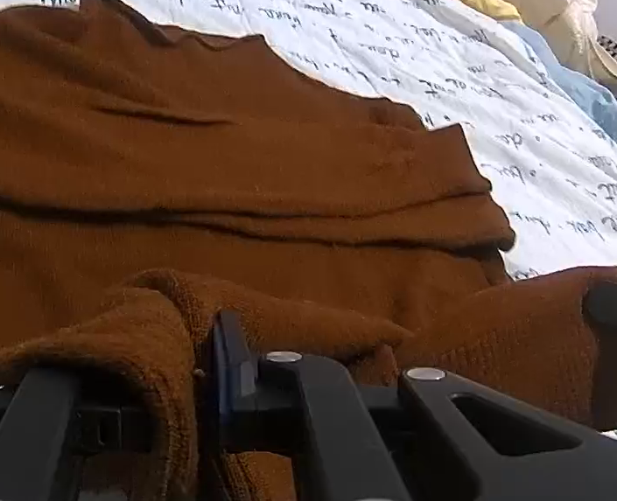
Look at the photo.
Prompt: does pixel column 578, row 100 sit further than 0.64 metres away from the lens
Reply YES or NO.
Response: YES

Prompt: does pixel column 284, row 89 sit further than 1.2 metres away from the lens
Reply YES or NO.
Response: NO

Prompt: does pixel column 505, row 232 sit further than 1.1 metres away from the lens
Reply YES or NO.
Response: NO

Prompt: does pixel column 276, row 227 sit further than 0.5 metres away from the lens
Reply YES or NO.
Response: NO

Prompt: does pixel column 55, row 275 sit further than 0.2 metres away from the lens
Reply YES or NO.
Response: YES

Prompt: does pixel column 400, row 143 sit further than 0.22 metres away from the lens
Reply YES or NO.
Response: YES

